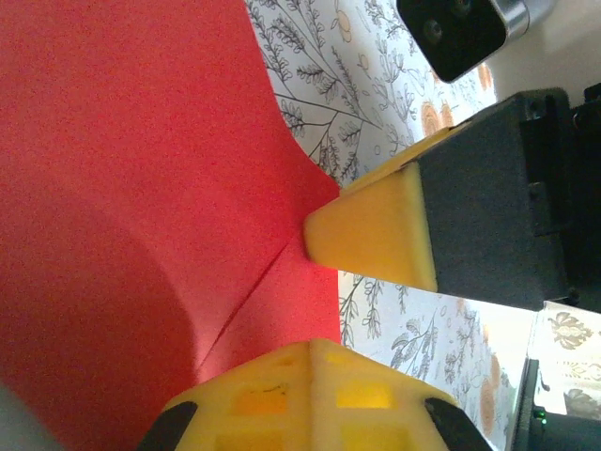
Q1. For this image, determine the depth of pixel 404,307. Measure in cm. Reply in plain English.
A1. Pixel 404,307 sits 17.3 cm from the camera.

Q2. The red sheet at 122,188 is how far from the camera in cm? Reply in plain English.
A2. The red sheet at 122,188 has a depth from the camera of 7.5 cm.

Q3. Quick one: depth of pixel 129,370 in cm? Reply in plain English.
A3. In this image, the depth of pixel 129,370 is roughly 7.1 cm.

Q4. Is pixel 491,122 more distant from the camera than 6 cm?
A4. yep

